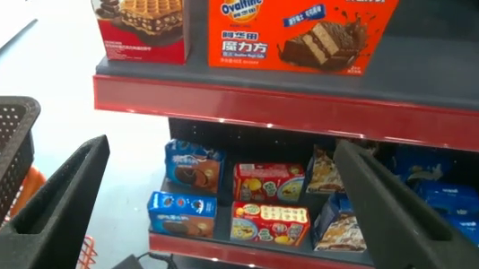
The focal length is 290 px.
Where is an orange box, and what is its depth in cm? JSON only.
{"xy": [297, 36], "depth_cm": 30.2}
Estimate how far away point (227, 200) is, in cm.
70.9
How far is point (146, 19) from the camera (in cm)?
31.1
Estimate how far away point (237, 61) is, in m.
0.332
